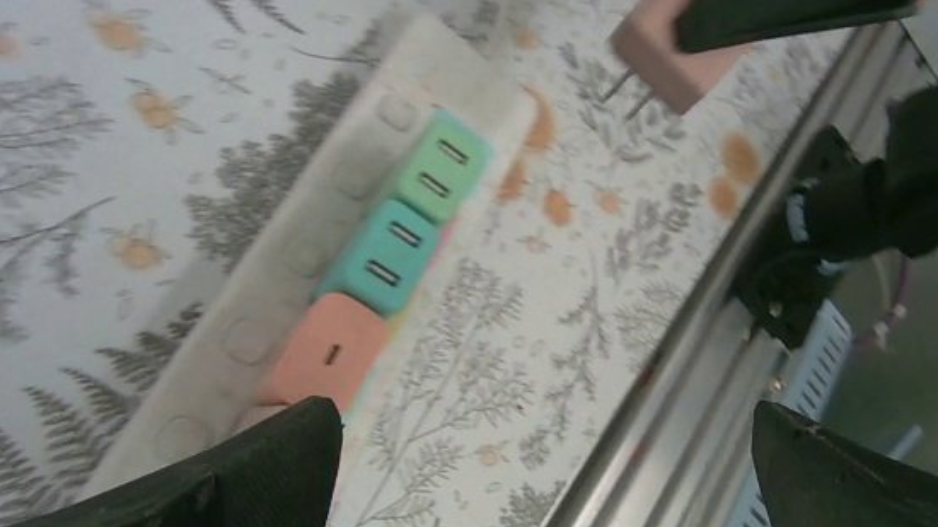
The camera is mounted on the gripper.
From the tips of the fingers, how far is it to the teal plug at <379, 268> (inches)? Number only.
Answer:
4.4
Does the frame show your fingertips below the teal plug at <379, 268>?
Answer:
yes
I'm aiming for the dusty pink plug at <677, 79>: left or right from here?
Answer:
right
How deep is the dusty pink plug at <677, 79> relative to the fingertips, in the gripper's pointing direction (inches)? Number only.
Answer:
6.2
